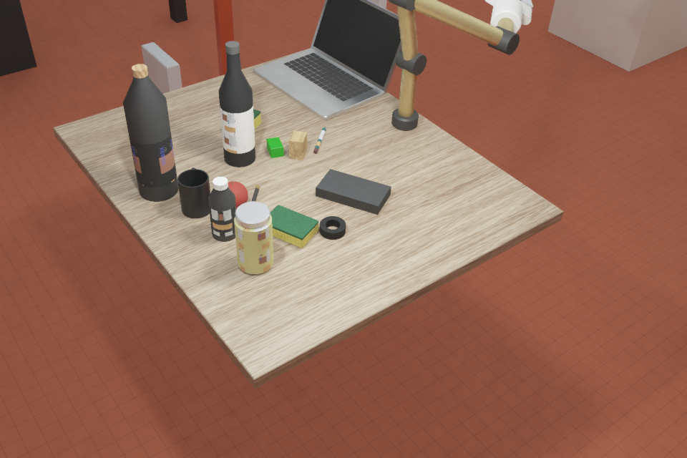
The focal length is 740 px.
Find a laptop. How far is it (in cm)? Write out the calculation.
Location: (340, 59)
Edges: (297, 102), (391, 12)
Size in pixels = sqrt((391 - 297)^2 + (102 - 12)^2) = 130 px
Actual size ≈ 35.3 cm
Distance from the camera = focal length * actual size / size in pixels = 740 * 35.3 / 130 = 200.9 cm
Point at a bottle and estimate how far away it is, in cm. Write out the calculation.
Location: (150, 137)
Edges: (129, 136), (169, 129)
Size in pixels = sqrt((169 - 129)^2 + (136 - 129)^2) = 41 px
Actual size ≈ 8.6 cm
Distance from the camera = focal length * actual size / size in pixels = 740 * 8.6 / 41 = 155.2 cm
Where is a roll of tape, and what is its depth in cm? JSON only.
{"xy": [331, 232], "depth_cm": 156.7}
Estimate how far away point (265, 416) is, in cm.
222.3
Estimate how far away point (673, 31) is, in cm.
401.2
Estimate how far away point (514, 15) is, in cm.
179.2
